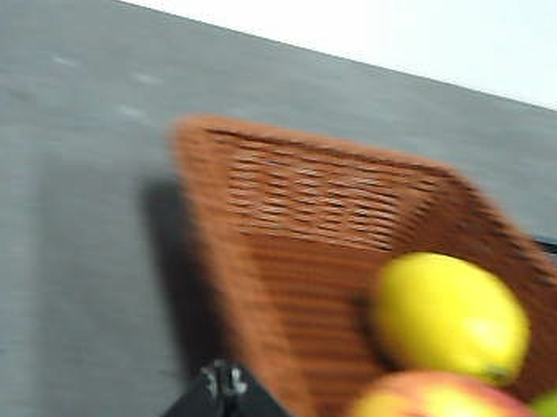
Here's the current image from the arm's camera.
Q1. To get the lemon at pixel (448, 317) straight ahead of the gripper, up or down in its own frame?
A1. down

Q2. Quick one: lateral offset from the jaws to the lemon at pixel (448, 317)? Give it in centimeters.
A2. right 9.5

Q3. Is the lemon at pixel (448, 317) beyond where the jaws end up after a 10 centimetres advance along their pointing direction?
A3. yes

